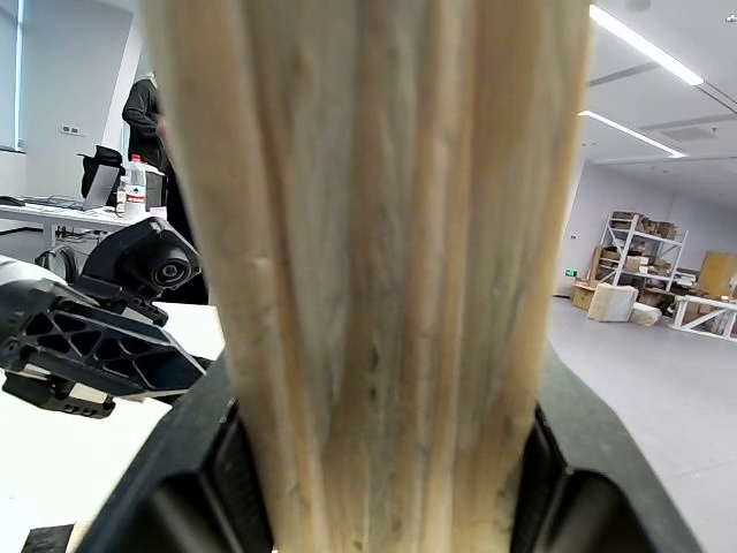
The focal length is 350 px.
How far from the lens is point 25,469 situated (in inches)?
11.63

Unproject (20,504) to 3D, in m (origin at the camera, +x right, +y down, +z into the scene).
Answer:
(-0.280, 0.163, 0.263)

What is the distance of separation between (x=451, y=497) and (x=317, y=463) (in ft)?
0.08

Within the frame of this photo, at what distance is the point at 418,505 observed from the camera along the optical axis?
62 mm

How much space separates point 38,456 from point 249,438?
15.79 inches

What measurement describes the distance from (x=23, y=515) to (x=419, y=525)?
357 millimetres

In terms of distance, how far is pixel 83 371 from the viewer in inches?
5.97

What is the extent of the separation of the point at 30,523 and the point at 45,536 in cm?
2.2

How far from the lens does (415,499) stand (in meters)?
0.06

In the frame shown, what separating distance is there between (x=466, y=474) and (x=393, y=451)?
0.044 feet

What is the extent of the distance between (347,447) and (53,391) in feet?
0.72

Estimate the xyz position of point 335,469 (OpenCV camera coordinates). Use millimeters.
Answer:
(-8, 31, 62)

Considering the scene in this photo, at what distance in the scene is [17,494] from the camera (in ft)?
0.89

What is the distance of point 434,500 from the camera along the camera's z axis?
0.201ft

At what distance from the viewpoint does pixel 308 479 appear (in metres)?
0.06

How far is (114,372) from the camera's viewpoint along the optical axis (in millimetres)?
150

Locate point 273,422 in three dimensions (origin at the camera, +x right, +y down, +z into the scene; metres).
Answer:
(-0.018, 0.021, 0.057)

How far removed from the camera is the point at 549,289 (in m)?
0.05
